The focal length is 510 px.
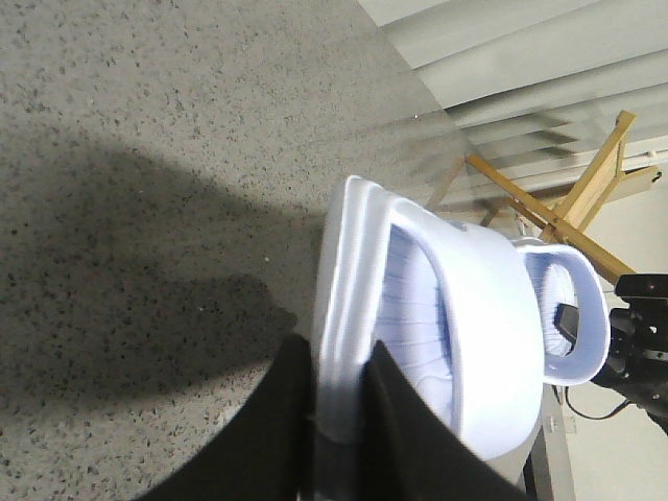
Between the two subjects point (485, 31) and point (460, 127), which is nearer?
point (485, 31)

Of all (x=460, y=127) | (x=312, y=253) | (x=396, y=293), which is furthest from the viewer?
(x=460, y=127)

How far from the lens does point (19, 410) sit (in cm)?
17.1

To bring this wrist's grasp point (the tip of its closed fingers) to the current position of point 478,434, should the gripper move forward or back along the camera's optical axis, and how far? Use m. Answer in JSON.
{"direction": "forward", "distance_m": 0.046}

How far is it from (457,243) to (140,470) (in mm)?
159

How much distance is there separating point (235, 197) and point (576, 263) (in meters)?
0.25

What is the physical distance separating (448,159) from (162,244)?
652 mm

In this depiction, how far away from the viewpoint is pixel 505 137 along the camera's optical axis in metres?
1.00

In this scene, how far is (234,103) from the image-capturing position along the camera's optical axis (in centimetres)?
30.9

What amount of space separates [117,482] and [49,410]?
1.69 inches

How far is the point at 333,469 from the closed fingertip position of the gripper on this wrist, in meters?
0.02

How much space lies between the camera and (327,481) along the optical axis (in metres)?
0.09

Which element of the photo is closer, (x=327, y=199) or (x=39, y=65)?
(x=39, y=65)

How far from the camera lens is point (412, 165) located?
64.3 centimetres

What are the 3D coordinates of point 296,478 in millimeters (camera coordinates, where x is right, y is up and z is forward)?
(-7, -44, 91)

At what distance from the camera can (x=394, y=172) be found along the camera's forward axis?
1.875 feet

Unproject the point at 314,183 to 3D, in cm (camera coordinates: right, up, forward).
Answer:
(-1.5, 3.5, 38.9)

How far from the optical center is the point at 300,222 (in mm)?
360

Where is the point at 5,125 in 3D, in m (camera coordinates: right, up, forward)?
(-0.115, 0.036, 0.181)

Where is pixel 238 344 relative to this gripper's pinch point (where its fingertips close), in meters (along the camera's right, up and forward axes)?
(-0.052, -0.029, 0.162)

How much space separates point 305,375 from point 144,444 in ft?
0.50

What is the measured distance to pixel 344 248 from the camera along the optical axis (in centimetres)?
11.7

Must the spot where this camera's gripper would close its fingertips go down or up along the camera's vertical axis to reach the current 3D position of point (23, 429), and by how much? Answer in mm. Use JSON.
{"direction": "down", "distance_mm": 33}

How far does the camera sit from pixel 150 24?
0.25 m

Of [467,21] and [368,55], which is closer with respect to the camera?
[368,55]

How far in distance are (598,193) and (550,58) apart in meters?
0.48

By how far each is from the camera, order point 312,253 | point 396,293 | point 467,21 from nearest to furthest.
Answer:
point 396,293 < point 312,253 < point 467,21
